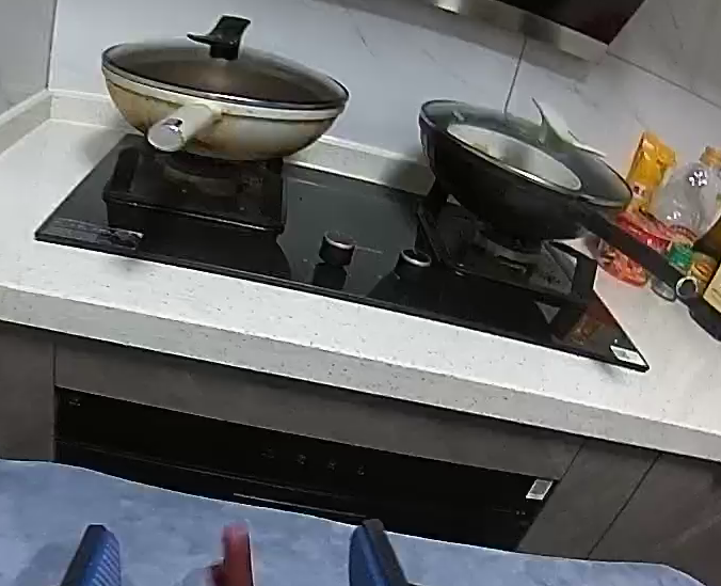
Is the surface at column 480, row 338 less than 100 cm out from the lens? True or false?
True.
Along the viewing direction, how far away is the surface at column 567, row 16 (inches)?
It's roughly 38.1 in from the lens.
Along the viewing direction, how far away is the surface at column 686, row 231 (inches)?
Its depth is about 44.4 in.
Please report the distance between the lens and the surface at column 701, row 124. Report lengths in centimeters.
About 114.9 cm from the camera.
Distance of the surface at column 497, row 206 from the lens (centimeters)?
The depth is 83.3 cm.
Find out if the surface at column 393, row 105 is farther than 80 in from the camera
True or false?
False.
